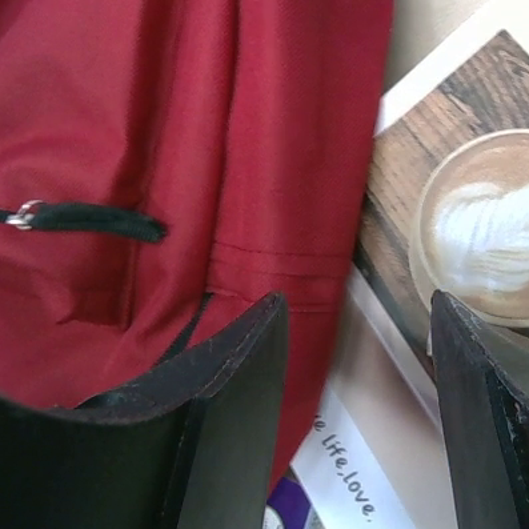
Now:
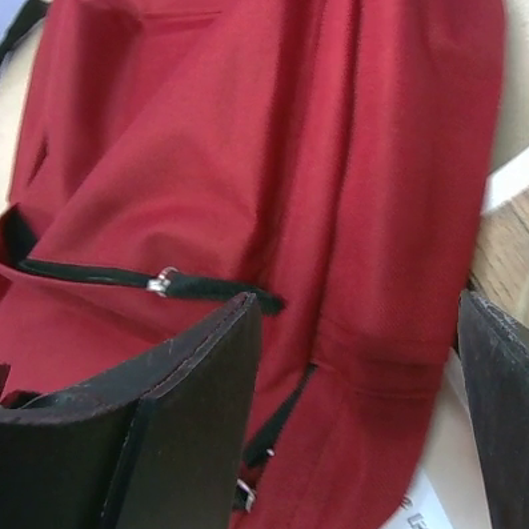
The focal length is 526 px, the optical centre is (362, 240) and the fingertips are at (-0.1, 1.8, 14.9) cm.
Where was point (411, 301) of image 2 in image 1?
[307, 216]
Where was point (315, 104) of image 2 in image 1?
[193, 21]
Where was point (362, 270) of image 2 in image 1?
[254, 188]
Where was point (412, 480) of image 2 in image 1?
[321, 399]
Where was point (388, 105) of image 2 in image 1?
[274, 18]
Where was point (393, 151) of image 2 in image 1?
[281, 64]
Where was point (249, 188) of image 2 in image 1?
[118, 111]
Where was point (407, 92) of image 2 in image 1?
[292, 5]
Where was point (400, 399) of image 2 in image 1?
[302, 314]
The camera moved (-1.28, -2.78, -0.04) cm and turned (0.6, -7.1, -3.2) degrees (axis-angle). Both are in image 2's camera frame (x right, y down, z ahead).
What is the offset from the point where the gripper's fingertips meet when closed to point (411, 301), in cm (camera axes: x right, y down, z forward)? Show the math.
In image 1: (307, 216)
Lens distortion: small
With the camera's turn undone = (307, 216) rotated by (-0.6, 7.1, 3.2) degrees = (374, 220)
Disparity in y = 220 − 301 = -81 px
Pixels from centre = 220 − 240 = -20 px
Depth = (focal length × move down − pixels from centre × move ahead) / disparity = (526 × (-2.78) − (-20) × (-0.04)) / (-81) = (-1462.28 − 0.8) / (-81) = -1463.08 / (-81) = 18.1 cm
Right of the camera = (x − centre x) × depth / focal length = (411 − 362) × 18.1 / 526 = 1.7 cm
Down from the camera = (y − centre y) × depth / focal length = (301 − 240) × 18.1 / 526 = 2.1 cm
From the fingertips = (right, down, depth) − fingertips = (1.7, 2.1, 18.1) − (-0.1, 1.8, 14.9) = (1.8, 0.3, 3.2) cm
If I closed now, would that point be between the fingertips? no
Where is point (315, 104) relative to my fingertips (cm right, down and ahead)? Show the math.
In image 1: (193, 21)
Lens distortion: small
With the camera's turn undone = (193, 21) rotated by (-0.6, 7.1, 3.2) degrees = (275, 27)
Disparity in y = 27 − 104 = -77 px
Pixels from centre = 27 − 240 = -213 px
Depth = (focal length × move down − pixels from centre × move ahead) / disparity = (526 × (-2.78) − (-213) × (-0.04)) / (-77) = (-1462.28 − 8.52) / (-77) = -1470.8 / (-77) = 19.1 cm
Right of the camera = (x − centre x) × depth / focal length = (315 − 362) × 19.1 / 526 = -1.7 cm
Down from the camera = (y − centre y) × depth / focal length = (104 − 240) × 19.1 / 526 = -4.9 cm
From the fingertips = (right, down, depth) − fingertips = (-1.7, -4.9, 19.1) − (-0.1, 1.8, 14.9) = (-1.6, -6.7, 4.2) cm
If I closed now, would that point be between the fingertips? no
